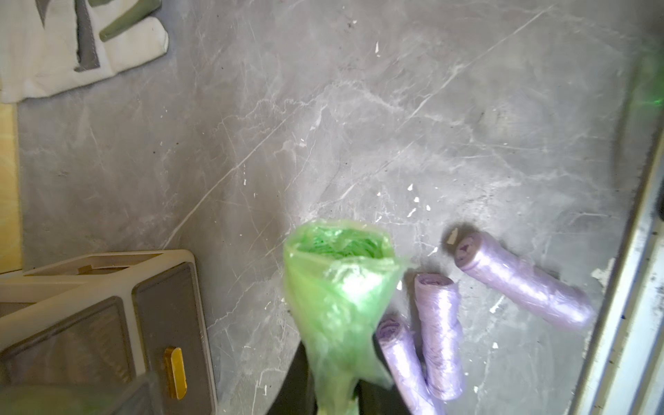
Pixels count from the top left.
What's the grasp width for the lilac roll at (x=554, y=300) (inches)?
1.3 inches

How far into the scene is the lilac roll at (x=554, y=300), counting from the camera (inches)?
7.4 inches

